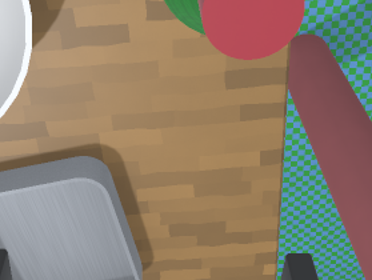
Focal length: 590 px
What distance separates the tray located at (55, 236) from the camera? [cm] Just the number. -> 40.1
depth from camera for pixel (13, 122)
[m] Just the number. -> 0.350
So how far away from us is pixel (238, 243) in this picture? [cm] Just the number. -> 41.9
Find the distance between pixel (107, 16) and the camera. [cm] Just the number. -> 31.7
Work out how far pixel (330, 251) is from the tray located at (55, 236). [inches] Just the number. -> 41.6
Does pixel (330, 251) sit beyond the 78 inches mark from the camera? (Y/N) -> N
